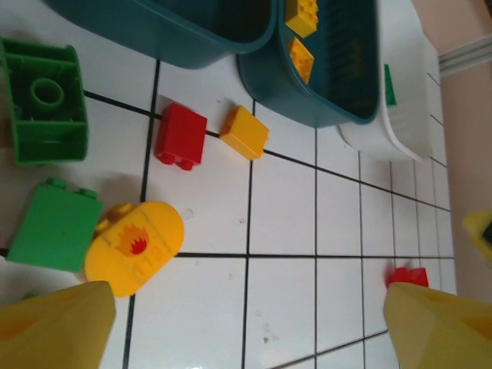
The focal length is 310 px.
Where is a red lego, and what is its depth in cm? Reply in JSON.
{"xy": [183, 128], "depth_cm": 22.1}
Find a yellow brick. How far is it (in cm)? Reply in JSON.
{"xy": [303, 61], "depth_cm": 31.9}
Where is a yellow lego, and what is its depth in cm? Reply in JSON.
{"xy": [244, 134], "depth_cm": 26.2}
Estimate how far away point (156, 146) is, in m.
0.22
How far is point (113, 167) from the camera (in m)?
0.20
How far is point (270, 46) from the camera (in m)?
0.24
